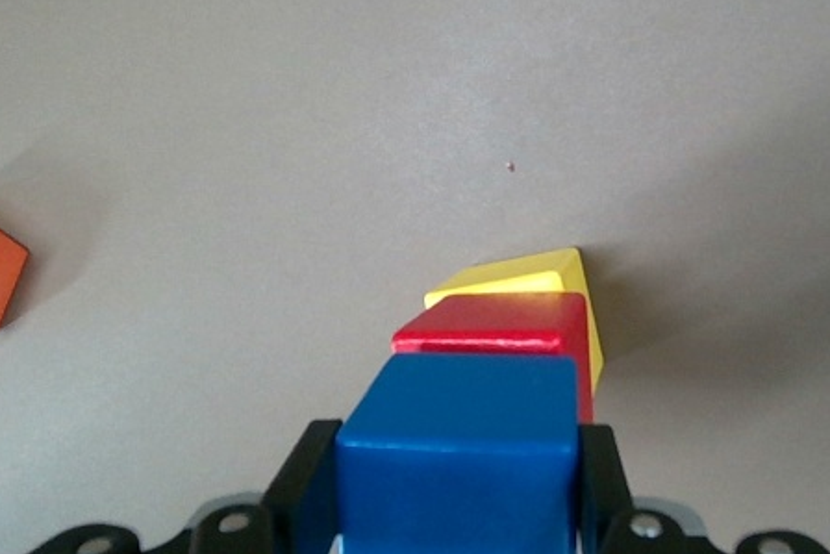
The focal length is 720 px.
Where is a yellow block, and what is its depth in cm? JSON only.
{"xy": [547, 273], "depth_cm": 24.4}
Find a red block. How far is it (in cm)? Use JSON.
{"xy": [490, 321], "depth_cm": 20.4}
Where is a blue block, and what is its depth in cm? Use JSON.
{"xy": [460, 441], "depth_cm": 14.3}
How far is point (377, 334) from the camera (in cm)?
30.7
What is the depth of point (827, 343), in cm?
26.6
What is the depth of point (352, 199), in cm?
30.3
